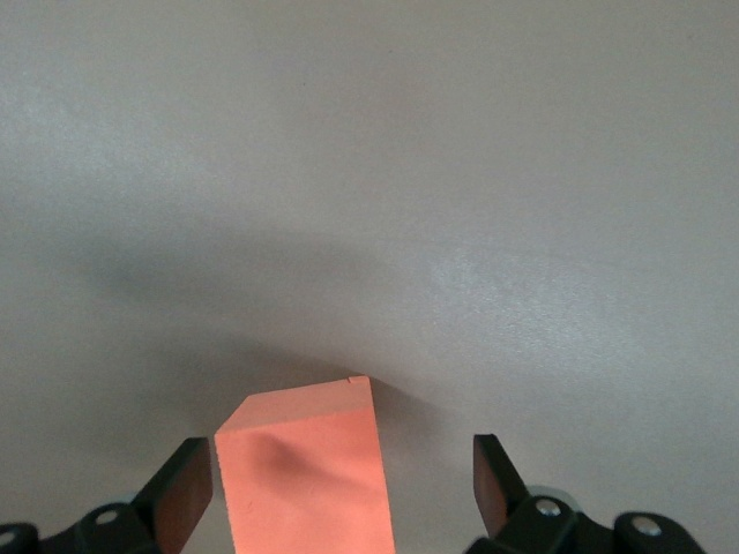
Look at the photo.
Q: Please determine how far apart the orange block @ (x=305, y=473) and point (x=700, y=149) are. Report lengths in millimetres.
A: That's roughly 254 millimetres.
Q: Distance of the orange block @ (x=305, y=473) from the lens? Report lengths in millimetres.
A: Around 175 millimetres.
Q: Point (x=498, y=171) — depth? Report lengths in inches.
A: 9.1 inches, roughly.
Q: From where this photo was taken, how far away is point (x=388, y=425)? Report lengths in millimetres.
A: That's 230 millimetres.
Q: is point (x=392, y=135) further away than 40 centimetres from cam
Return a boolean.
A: False
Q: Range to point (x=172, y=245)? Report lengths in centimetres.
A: About 22.7 centimetres.
